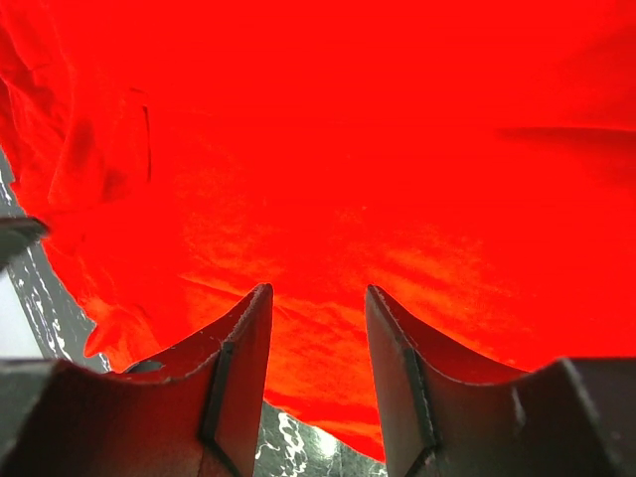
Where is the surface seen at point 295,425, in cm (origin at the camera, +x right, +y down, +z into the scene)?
(-2.3, 16.2, 34.3)

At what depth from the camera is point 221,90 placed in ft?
0.811

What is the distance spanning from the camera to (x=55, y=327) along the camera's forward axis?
0.577 metres

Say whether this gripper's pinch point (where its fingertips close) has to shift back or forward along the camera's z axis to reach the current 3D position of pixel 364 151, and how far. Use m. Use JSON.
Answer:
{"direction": "forward", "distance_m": 0.064}

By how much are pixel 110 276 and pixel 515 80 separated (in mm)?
411

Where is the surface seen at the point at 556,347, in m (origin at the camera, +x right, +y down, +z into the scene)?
(0.120, 0.053, 0.196)

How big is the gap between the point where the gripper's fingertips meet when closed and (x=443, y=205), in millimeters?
92

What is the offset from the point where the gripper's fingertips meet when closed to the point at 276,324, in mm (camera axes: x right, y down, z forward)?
(-34, 44, 155)

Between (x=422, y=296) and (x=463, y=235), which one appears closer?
(x=463, y=235)

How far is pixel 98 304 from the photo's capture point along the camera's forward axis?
446mm

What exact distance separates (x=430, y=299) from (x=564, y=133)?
10.8 cm

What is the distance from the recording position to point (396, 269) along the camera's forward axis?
231 millimetres

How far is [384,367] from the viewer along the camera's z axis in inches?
4.32

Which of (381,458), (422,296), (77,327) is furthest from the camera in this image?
(77,327)

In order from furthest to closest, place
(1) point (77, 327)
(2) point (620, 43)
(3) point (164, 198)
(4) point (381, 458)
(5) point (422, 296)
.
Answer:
(1) point (77, 327) → (3) point (164, 198) → (4) point (381, 458) → (5) point (422, 296) → (2) point (620, 43)

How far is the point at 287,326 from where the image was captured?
298 mm

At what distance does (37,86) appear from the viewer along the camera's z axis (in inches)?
13.48

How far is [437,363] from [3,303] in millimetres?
788

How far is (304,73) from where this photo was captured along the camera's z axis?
0.700 feet

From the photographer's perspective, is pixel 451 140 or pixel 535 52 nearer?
pixel 535 52

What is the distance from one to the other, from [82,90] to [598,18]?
0.344m

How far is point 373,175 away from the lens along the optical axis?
0.216 meters

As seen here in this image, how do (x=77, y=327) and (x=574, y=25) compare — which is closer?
(x=574, y=25)

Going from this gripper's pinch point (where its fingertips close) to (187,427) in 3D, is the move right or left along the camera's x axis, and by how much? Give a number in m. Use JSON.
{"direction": "left", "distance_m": 0.019}

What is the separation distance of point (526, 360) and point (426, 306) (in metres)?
0.058

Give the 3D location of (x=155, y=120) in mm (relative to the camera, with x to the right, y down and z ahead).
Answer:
(-125, -91, 290)

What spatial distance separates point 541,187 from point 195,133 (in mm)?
220
